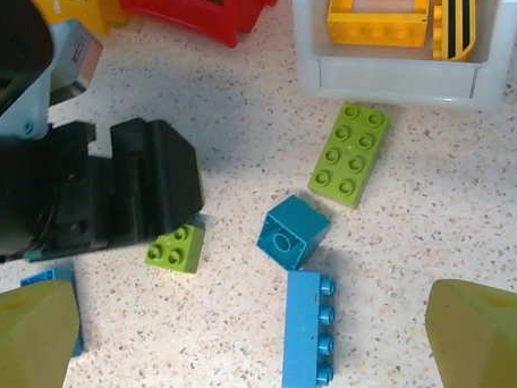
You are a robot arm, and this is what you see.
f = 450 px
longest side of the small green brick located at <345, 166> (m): 0.064
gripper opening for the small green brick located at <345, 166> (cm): 3.3
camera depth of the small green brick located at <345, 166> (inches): 11.2
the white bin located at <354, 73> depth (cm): 27.8
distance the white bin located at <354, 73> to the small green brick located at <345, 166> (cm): 5.9
